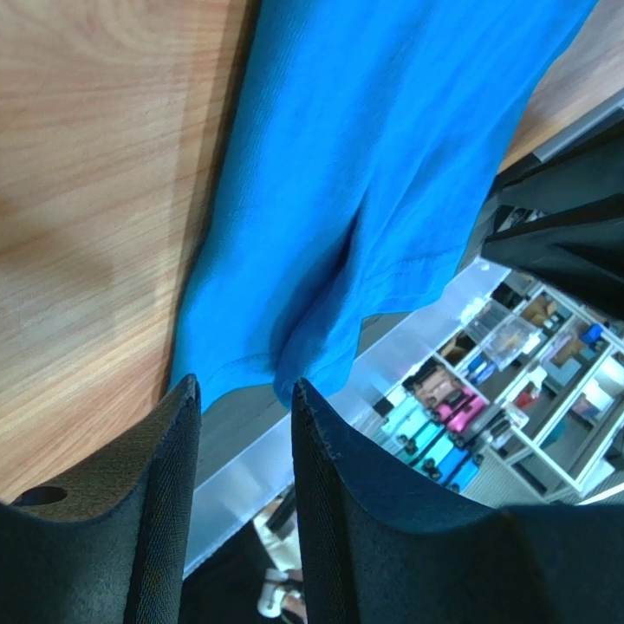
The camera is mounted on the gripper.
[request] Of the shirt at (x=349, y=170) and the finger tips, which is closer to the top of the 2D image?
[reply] the shirt at (x=349, y=170)
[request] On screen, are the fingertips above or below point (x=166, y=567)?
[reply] above
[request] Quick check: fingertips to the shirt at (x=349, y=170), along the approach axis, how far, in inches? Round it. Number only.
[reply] 2
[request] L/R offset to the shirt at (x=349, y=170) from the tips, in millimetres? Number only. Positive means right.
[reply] 29
